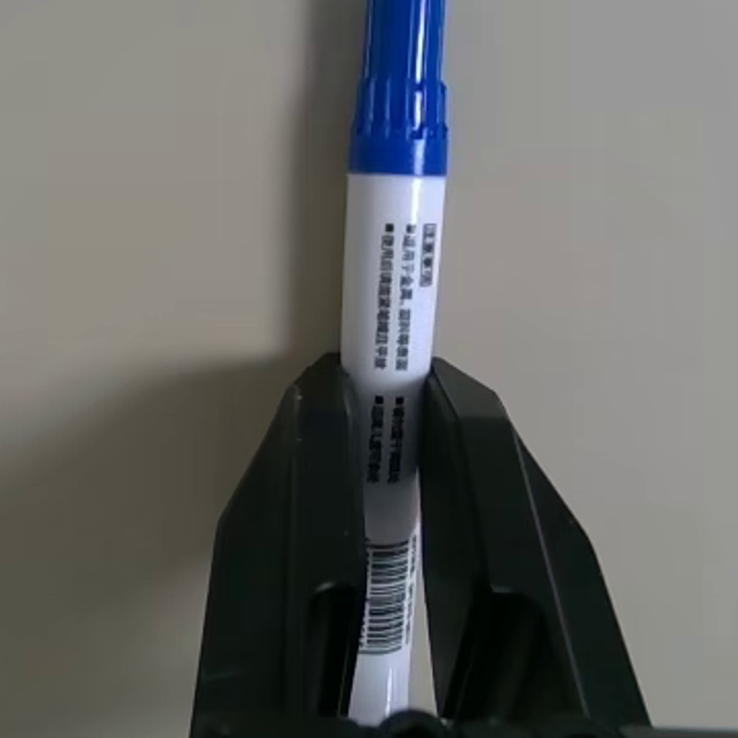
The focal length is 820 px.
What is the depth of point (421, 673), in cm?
13.8
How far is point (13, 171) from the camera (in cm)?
11.6
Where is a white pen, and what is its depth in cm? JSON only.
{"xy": [398, 140], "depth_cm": 11.0}
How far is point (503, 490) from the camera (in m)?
0.094
